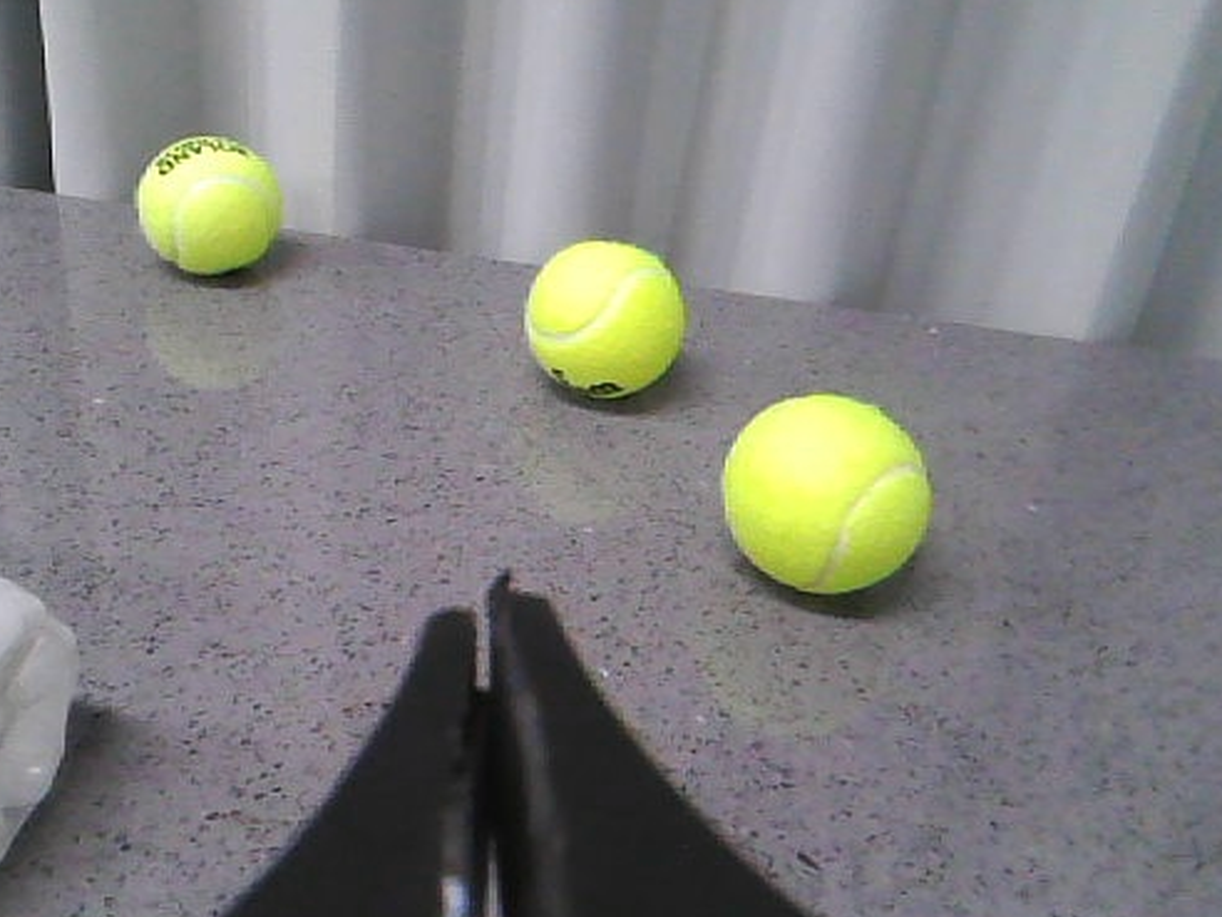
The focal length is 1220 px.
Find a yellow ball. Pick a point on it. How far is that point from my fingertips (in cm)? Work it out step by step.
Where the fingertips would meet: pixel (500, 694), depth ≈ 11.7 cm
Yellow ball: pixel (828, 485), depth ≈ 39.0 cm
Ahead = object depth - fingertip depth = 39.0 - 11.7 = 27.3 cm
Right of the fingertips ≈ 11.1 cm
Down from the fingertips ≈ 0.8 cm
Distance = √(ahead² + right² + down²) = √(27.3² + 11.1² + 0.8²) = 29.5 cm
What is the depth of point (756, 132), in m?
0.625
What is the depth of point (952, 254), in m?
0.647
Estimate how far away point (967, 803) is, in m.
0.346
